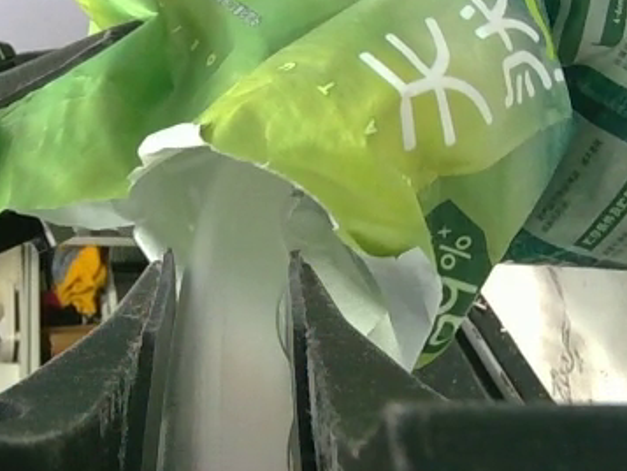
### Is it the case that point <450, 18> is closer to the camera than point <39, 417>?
No.

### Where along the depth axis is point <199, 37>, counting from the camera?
0.199 m.

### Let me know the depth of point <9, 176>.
0.169 m.

